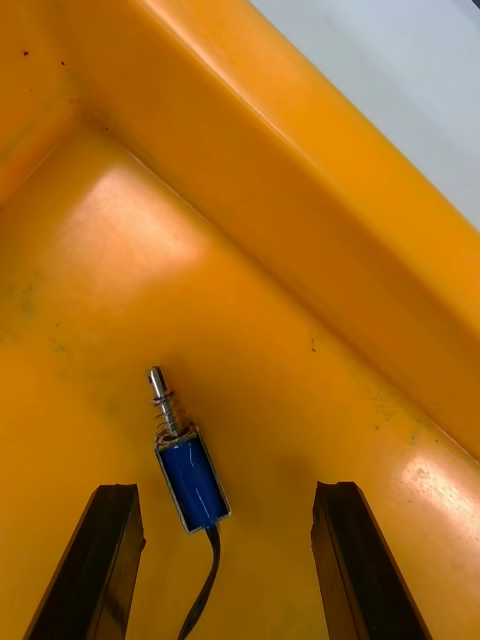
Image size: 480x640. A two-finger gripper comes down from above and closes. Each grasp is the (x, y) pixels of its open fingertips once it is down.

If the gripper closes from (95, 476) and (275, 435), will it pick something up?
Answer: Yes

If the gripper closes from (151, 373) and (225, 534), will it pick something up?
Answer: No

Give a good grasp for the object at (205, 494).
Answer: [[130, 483], [239, 436]]

